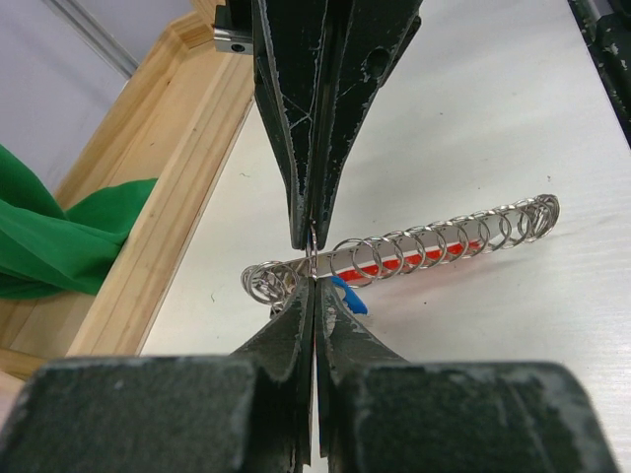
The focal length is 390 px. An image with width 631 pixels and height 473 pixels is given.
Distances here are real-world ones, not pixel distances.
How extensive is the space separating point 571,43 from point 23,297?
1.817ft

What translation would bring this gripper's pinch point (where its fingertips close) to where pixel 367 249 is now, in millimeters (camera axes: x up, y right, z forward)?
(12, 25, 40)

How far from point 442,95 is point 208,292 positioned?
259 millimetres

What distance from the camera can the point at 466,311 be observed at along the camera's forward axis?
0.725 feet

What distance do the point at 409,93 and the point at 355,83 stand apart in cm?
24.2

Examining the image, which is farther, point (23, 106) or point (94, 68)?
point (94, 68)

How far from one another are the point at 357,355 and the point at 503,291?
17.1 cm

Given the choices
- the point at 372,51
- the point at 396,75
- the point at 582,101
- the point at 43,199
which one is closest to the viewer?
the point at 372,51

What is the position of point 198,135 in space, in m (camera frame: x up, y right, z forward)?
(0.102, -0.125, 0.391)

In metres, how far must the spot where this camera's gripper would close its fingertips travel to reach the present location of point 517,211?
0.122

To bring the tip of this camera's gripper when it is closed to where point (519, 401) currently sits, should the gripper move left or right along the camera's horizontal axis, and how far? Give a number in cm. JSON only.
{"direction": "right", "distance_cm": 1.9}

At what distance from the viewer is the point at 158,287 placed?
0.349 metres

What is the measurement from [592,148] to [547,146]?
0.025 m

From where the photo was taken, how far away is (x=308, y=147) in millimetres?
134

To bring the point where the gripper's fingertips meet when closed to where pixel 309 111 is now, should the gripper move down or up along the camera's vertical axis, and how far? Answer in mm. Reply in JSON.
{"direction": "up", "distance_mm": 60}

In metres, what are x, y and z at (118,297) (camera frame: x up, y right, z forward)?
(-0.051, -0.168, 0.317)

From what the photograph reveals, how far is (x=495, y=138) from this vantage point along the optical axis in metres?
0.274

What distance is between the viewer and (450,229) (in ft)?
0.643

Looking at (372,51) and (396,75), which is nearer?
(372,51)

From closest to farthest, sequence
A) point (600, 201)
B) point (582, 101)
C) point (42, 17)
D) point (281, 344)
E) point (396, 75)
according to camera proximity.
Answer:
point (281, 344)
point (600, 201)
point (582, 101)
point (396, 75)
point (42, 17)

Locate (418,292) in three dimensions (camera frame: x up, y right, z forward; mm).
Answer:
(-35, 61, 241)

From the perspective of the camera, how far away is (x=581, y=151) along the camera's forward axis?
0.781ft

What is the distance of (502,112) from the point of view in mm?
282

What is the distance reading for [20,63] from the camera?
24.02 inches

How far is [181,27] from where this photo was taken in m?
0.619

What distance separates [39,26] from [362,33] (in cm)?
78.8

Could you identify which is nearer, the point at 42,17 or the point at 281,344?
the point at 281,344
